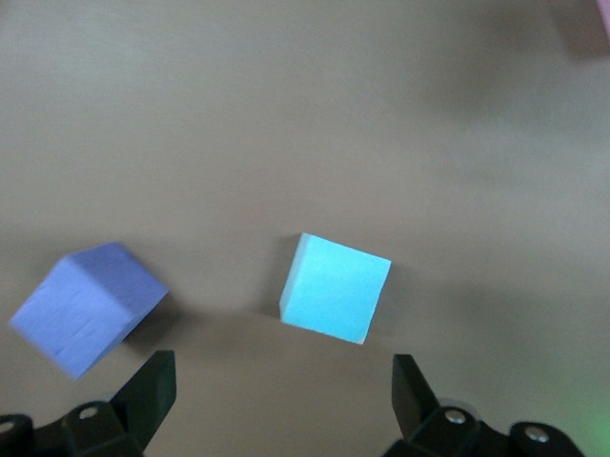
Select right or left: where is the purple block at x=86, y=305 relative to the light blue block at x=336, y=301 in the photo?
a) right b) left
Answer: b
Does the light blue block at x=336, y=301 come in wider than 0.04 m?
a) No b) Yes
Answer: b
